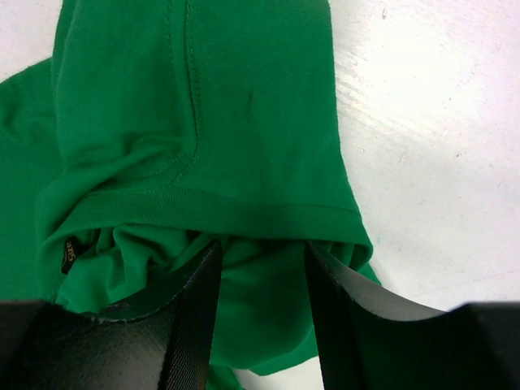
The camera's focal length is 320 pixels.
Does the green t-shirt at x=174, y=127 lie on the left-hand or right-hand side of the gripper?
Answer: Left.
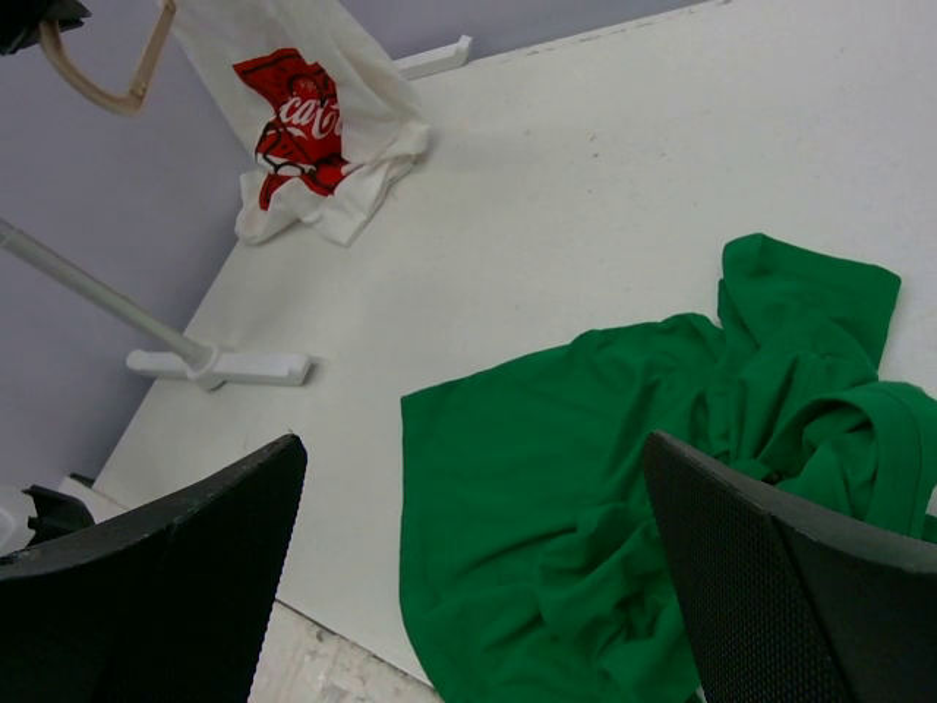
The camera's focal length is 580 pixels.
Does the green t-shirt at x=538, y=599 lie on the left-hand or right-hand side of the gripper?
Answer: Right.
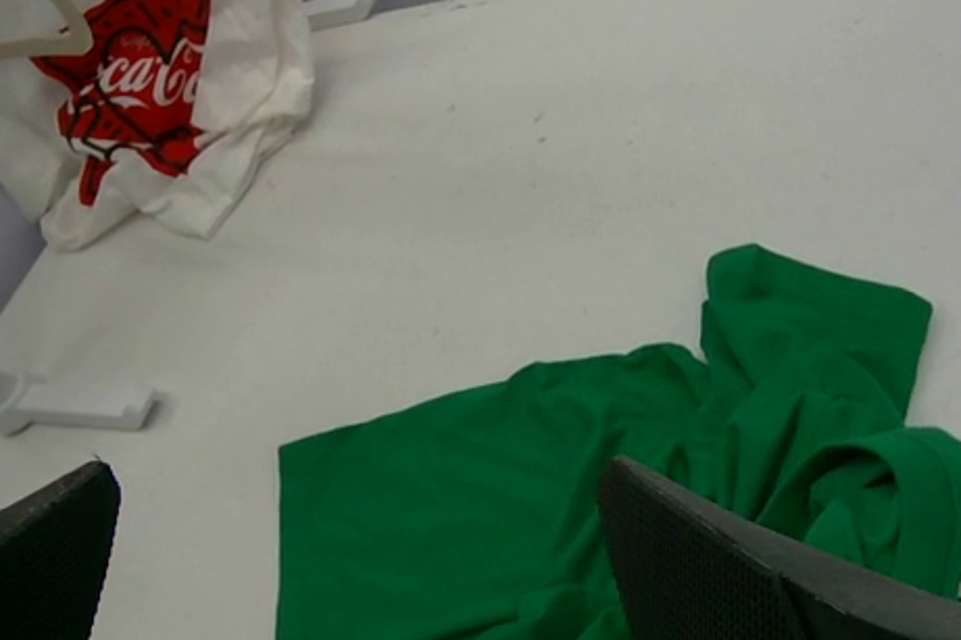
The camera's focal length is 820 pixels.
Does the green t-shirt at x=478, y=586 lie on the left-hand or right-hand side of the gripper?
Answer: Right.
